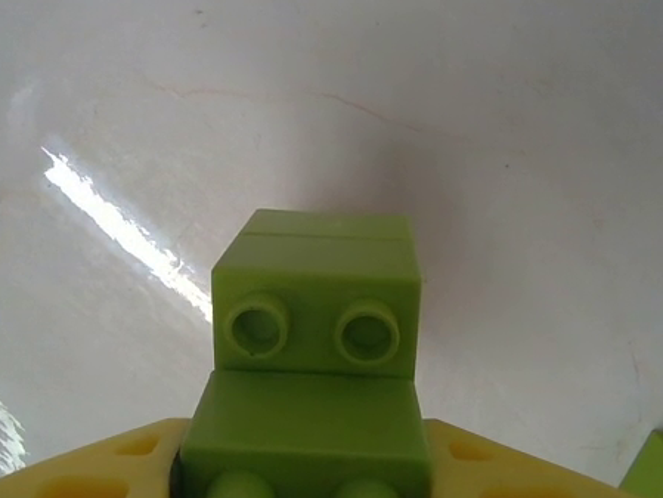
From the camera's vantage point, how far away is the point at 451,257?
0.162m

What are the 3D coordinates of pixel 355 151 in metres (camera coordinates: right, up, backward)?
(0.006, 0.026, -0.154)

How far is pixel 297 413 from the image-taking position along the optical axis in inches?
3.24

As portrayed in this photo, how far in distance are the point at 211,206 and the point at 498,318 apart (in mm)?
86

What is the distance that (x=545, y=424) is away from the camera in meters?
0.176

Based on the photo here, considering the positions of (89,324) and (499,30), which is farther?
(89,324)

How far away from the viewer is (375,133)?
0.152m

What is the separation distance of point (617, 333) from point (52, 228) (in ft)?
0.540

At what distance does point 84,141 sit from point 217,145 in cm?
3.8

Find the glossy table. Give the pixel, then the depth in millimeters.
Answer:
(489,62), 145 millimeters

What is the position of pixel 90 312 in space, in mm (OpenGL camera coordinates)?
(-74, -20, -175)

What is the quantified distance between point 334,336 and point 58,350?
13.0 centimetres

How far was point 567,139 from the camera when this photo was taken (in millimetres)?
150

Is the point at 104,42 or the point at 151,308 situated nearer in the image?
the point at 104,42

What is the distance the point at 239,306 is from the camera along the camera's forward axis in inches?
3.36

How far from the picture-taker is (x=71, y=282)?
0.172m

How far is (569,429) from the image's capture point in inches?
6.93

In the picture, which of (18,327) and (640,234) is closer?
(640,234)
